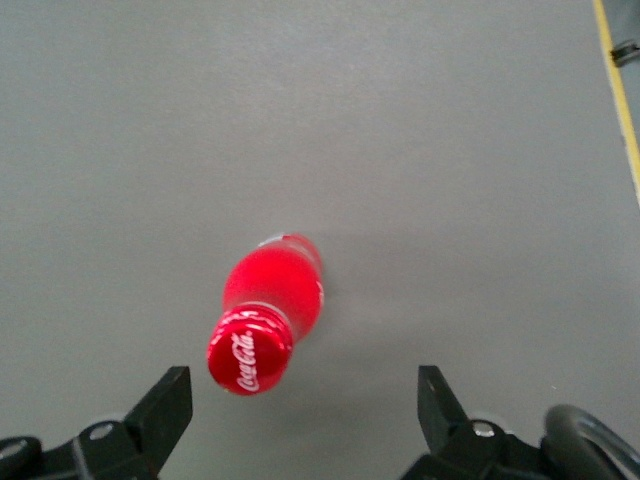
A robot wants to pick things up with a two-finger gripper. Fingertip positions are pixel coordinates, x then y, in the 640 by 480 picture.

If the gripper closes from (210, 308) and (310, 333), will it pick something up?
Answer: Yes

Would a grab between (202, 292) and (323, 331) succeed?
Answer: Yes

